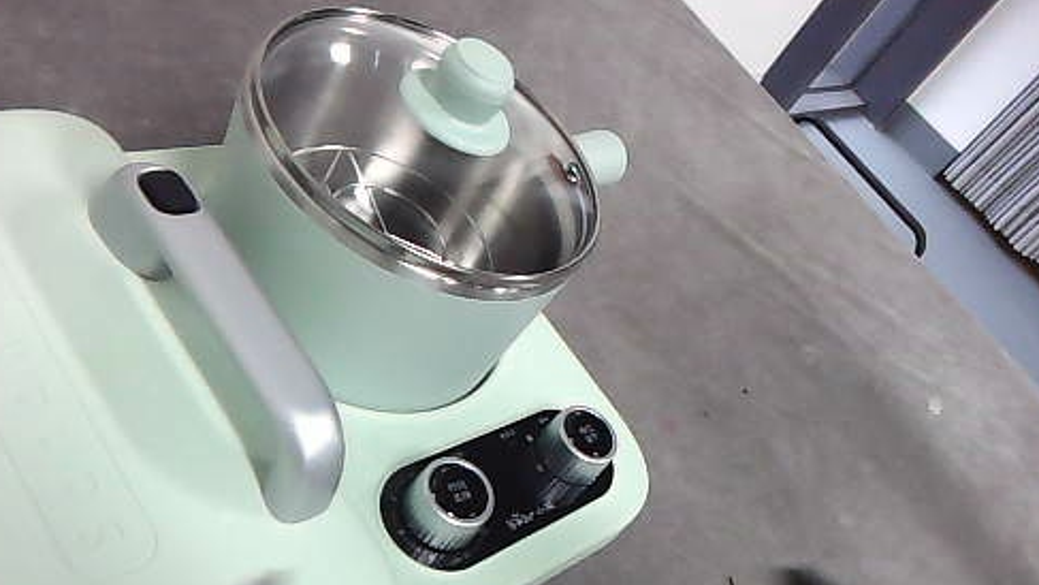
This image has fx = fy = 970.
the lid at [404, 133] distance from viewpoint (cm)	40.3
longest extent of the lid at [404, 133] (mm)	155
